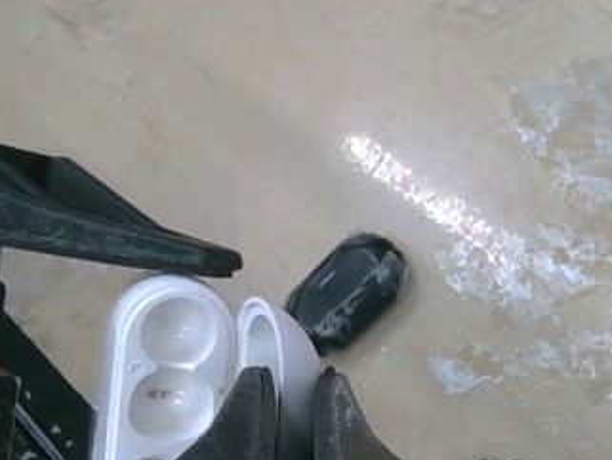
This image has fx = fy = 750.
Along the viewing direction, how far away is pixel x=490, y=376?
roughly 33.9 centimeters
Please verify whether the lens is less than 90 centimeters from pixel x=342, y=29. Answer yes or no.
yes
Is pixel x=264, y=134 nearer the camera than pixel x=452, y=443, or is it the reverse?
pixel x=452, y=443
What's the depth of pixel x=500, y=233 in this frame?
roughly 35.6 centimeters
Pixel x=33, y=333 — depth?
roughly 43.7 centimeters
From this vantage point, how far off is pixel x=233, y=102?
roughly 43.1 centimeters
